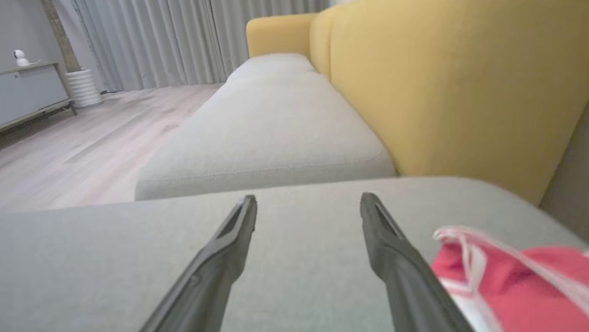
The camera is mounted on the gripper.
Estimate the extra distance from the camera to the yellow backrest at pixel (457, 77) compared with the garment at pixel (536, 292).
Answer:
~27.9 centimeters
Looking at this photo, would you say the point at (351, 270) is nearer to the camera than the point at (117, 74)?
Answer:
yep
Is the point at (189, 138) nearer the camera than the point at (204, 25), or is it the reverse?
Answer:
the point at (189, 138)
Give me the depth of the point at (75, 77).
Answer:
~260.8 centimeters
From the camera, how far is the point at (201, 56)?
Answer:
~327.6 centimeters
What's the depth to the point at (389, 17)?
Answer:
~61.6 centimeters
The yellow backrest at pixel (457, 77) is how far from the point at (117, 74)?
Answer:
~397.4 centimeters
